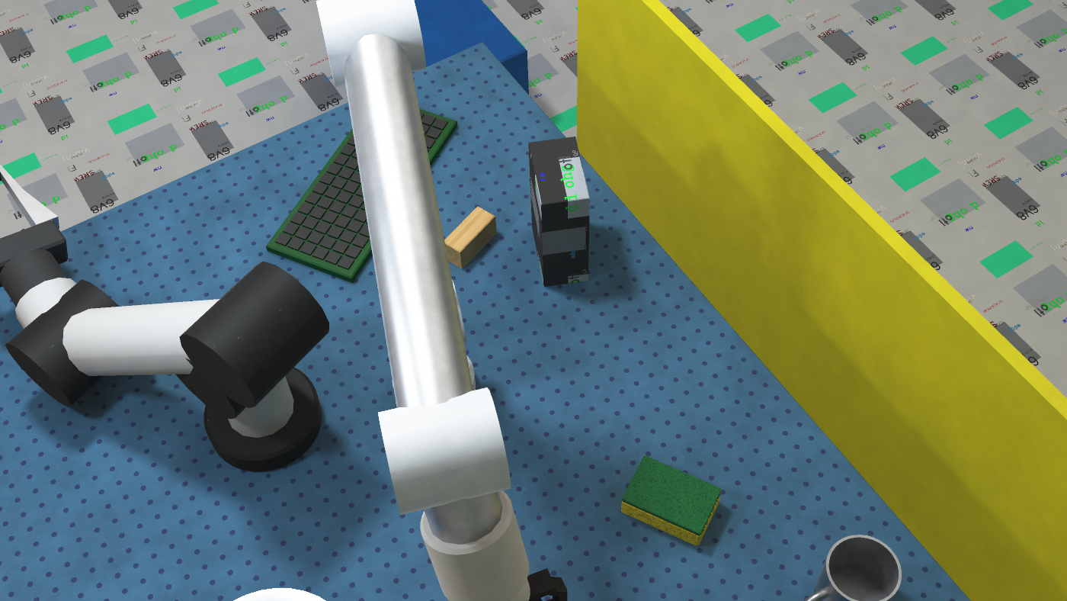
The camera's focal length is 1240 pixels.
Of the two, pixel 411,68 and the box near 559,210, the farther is the box near 559,210.
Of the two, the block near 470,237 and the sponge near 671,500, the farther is the block.
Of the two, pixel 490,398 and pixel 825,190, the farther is pixel 825,190.
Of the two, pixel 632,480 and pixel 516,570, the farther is pixel 632,480.
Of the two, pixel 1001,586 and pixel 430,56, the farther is pixel 430,56.
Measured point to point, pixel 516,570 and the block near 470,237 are two feet apart.
